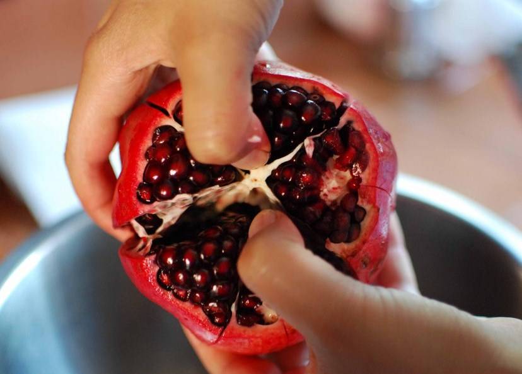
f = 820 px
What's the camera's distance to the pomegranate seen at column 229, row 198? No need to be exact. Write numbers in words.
twenty-eight centimetres

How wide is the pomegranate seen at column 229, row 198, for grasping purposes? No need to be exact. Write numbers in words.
nine centimetres

